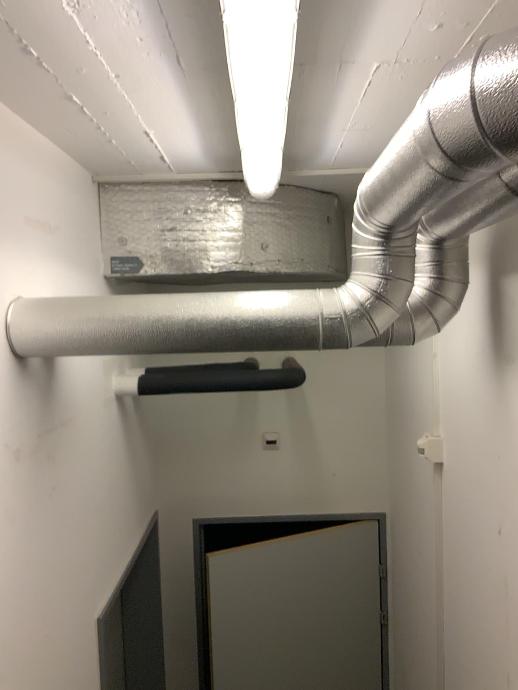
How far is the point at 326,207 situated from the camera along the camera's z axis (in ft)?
7.77

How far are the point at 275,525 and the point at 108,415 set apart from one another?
1.15 m

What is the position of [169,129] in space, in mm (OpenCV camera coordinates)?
(-232, -549, 1529)

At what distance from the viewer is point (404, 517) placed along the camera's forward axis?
8.83 ft

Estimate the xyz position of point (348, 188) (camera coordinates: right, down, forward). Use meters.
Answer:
(0.36, -0.60, 2.32)

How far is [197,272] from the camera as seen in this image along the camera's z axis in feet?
6.97

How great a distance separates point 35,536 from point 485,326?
132cm

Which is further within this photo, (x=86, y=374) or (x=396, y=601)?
(x=396, y=601)

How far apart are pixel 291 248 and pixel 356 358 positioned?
2.96ft

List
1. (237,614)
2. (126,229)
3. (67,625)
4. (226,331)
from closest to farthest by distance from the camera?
(226,331) → (67,625) → (126,229) → (237,614)

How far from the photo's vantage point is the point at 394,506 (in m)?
2.88

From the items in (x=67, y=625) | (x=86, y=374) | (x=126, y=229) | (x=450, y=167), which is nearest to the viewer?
(x=450, y=167)

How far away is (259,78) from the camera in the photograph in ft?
3.19

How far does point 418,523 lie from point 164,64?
1.98 meters

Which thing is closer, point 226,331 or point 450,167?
point 450,167

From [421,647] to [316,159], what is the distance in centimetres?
204

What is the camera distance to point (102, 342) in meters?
1.34

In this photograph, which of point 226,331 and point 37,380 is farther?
point 37,380

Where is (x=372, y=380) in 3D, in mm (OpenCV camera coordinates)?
(584, 218, 2963)

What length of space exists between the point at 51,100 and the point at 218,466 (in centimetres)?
207

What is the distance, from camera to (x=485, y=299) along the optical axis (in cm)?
165

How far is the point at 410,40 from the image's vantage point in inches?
42.0

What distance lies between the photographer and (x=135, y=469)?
2576 millimetres
